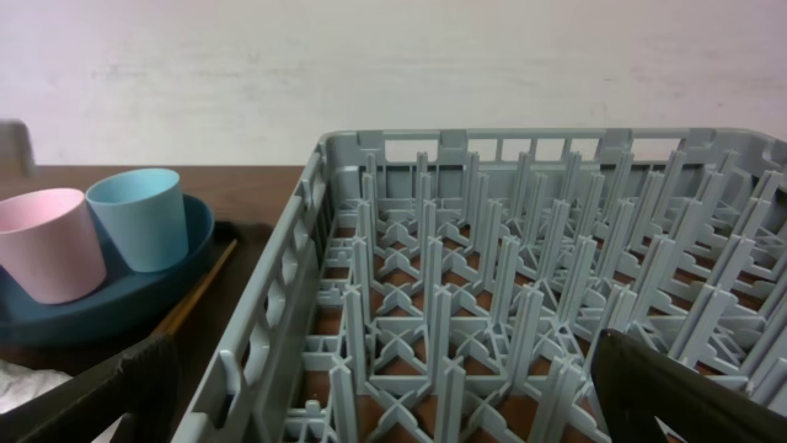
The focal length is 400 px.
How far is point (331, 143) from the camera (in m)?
0.43
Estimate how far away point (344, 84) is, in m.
0.56
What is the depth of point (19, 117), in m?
0.60
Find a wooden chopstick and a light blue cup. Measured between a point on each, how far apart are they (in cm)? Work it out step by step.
Wooden chopstick: at (174, 320), depth ~ 32.7 cm
Light blue cup: at (132, 207), depth ~ 33.2 cm
Gap in the image plane ~ 10.1 cm
Depth gap = 33.2 - 32.7 = 0.5 cm
Distance = sqrt(gap in the image plane**2 + depth gap**2) = sqrt(10.1**2 + 0.5**2) = 10.1 cm
